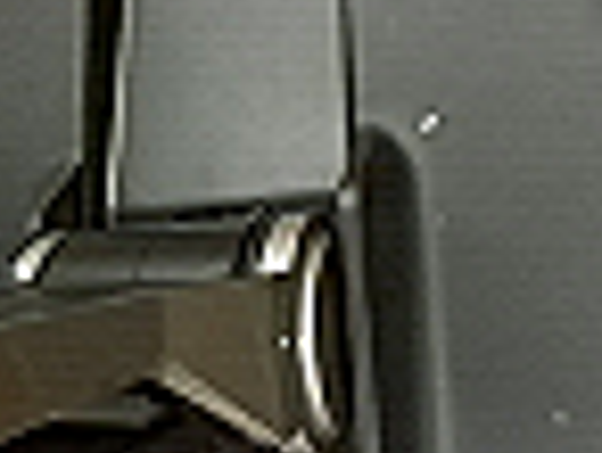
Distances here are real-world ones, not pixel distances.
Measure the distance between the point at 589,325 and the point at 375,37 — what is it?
19.2 cm

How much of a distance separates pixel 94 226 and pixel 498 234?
26.4cm

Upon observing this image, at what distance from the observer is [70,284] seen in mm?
370

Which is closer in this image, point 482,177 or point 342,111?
point 482,177

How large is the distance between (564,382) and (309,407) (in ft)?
0.43

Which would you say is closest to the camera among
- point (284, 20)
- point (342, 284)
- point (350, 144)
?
point (342, 284)

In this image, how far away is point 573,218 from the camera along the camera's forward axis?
38.8 cm

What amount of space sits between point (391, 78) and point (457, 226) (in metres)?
0.09

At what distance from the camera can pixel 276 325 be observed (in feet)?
1.10

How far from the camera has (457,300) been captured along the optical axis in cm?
39.5

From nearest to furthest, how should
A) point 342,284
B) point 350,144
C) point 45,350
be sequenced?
1. point 45,350
2. point 342,284
3. point 350,144

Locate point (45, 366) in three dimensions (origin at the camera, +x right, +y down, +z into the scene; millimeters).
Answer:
(-74, 41, 214)

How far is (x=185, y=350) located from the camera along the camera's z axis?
28.0cm

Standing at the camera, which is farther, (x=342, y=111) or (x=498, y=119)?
(x=342, y=111)

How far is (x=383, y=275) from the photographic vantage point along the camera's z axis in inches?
15.92

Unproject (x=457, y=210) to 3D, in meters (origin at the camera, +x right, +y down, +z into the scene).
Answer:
(0.082, -0.009, 0.401)

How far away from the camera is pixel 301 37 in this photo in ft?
1.59

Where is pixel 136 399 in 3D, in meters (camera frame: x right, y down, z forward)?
(-0.067, 0.070, 0.303)

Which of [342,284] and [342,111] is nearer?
[342,284]

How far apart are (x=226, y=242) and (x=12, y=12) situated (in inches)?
11.98

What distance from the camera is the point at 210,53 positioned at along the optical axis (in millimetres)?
511

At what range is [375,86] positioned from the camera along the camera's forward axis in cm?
42.4

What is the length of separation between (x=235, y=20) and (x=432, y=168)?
7.54 inches
